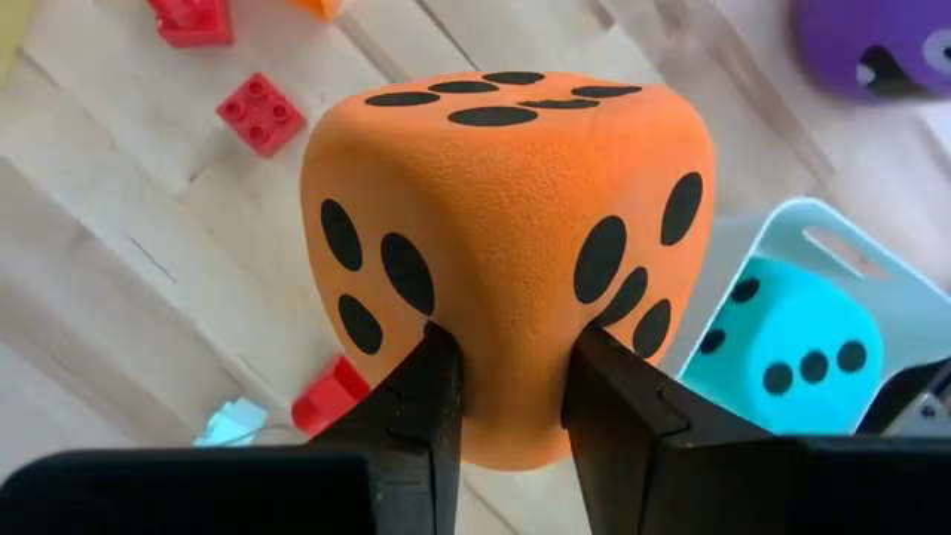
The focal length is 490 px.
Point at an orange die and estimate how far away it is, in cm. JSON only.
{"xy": [505, 244], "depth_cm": 7.9}
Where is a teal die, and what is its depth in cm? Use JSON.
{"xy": [785, 349], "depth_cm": 23.6}
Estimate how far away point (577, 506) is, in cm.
31.6
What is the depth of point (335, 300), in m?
0.125
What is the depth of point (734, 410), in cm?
24.3
